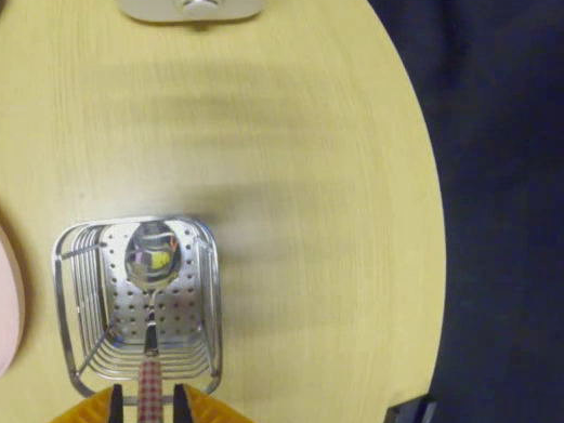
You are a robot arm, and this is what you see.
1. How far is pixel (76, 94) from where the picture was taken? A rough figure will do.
Approximately 9in.
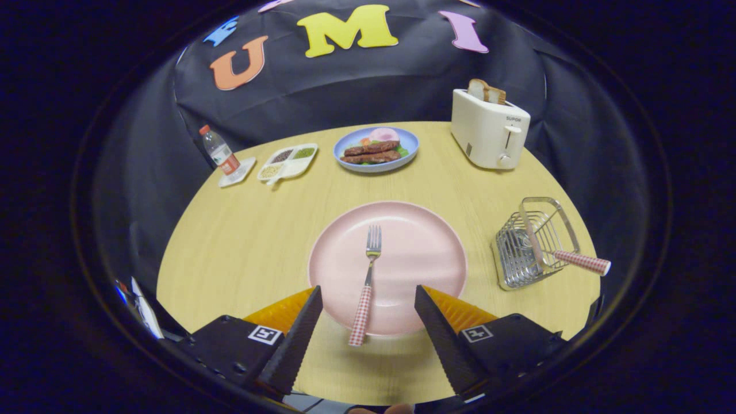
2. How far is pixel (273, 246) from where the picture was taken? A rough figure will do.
Approximately 11in.
